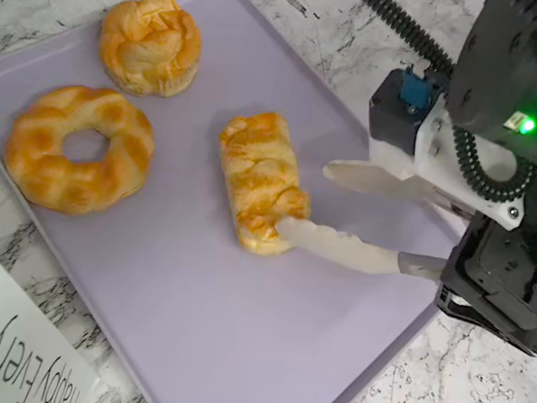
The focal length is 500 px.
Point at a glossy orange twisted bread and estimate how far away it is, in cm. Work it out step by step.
Pixel: (78, 188)
Opposite edges: (13, 129), (148, 168)
Size in the image = √((148 - 13)² + (168 - 129)²) = 141 px
Physical size ≈ 10.2 cm
Distance = focal length · physical size / size in the image = 500 · 10.2 / 141 = 36.2 cm
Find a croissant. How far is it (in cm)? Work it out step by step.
Pixel: (259, 159)
Opposite edges: (252, 116), (280, 252)
Size in the image = √((280 - 252)² + (252 - 116)²) = 139 px
Physical size ≈ 10.7 cm
Distance = focal length · physical size / size in the image = 500 · 10.7 / 139 = 38.5 cm
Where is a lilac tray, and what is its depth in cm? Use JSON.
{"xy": [254, 342], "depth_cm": 36.8}
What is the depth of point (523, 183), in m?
0.239
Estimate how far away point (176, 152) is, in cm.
42.5
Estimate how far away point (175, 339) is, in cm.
35.6
